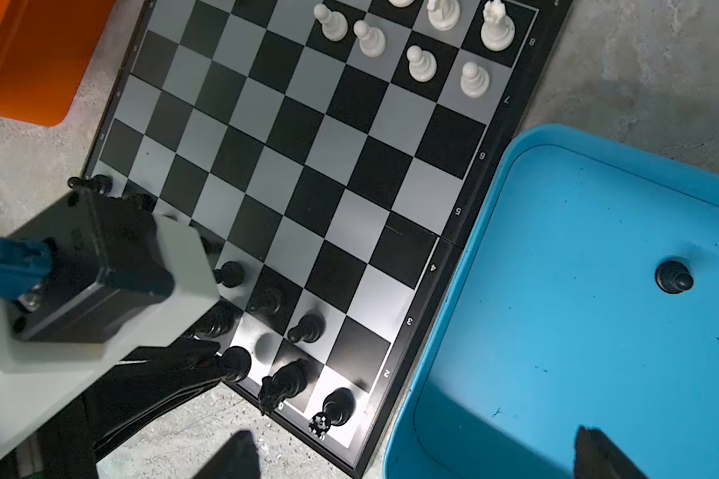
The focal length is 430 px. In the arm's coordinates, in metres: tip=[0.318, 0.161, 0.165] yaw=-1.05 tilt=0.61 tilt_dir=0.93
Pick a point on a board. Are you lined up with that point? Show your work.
Board: at (315, 166)
Where the gripper would land if lowered straight down: (482, 327)
Offset right in the picture ≈ -0.098 m
Offset up in the picture ≈ 0.090 m
Picture right, in the arm's axes = (cos(yaw), sin(yaw)) = (cos(-1.05), sin(-1.05)) = (0.498, -0.867)
Picture up, in the arm's axes = (-sin(yaw), cos(yaw)) = (0.867, 0.498)
Move = offset right × picture right + offset up × picture up = -0.098 × (0.498, -0.867) + 0.090 × (0.867, 0.498) = (0.029, 0.130) m
Goal = tip + move = (0.318, 0.161) + (0.029, 0.130) = (0.347, 0.291) m
Length of the move = √(0.029² + 0.130²) = 0.133 m
Lined up (within 0.02 m)? 0.133 ≥ 0.02, so no
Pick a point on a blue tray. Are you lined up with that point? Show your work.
Blue tray: at (711, 428)
Where the gripper would land if lowered straight down: (482, 327)
Offset right in the picture ≈ 0.110 m
Offset up in the picture ≈ -0.043 m
Picture right, in the arm's axes = (cos(yaw), sin(yaw)) = (cos(-1.05), sin(-1.05)) = (0.498, -0.867)
Picture up, in the arm's axes = (-sin(yaw), cos(yaw)) = (0.867, 0.498)
Move = offset right × picture right + offset up × picture up = 0.110 × (0.498, -0.867) + (-0.043) × (0.867, 0.498) = (0.017, -0.117) m
Goal = tip + move = (0.318, 0.161) + (0.017, -0.117) = (0.335, 0.044) m
Length of the move = √(0.017² + (-0.117)²) = 0.118 m
Lined up (within 0.02 m)? 0.118 ≥ 0.02, so no
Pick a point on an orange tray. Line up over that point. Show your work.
Orange tray: at (6, 66)
Where the gripper would land if lowered straight down: (482, 327)
Offset right in the picture ≈ -0.322 m
Offset up in the picture ≈ 0.164 m
Picture right, in the arm's axes = (cos(yaw), sin(yaw)) = (cos(-1.05), sin(-1.05)) = (0.498, -0.867)
Picture up, in the arm's axes = (-sin(yaw), cos(yaw)) = (0.867, 0.498)
Move = offset right × picture right + offset up × picture up = -0.322 × (0.498, -0.867) + 0.164 × (0.867, 0.498) = (-0.018, 0.361) m
Goal = tip + move = (0.318, 0.161) + (-0.018, 0.361) = (0.300, 0.522) m
Length of the move = √((-0.018)² + 0.361²) = 0.361 m
Lined up before the move (within 0.02 m)? 0.361 ≥ 0.02, so no
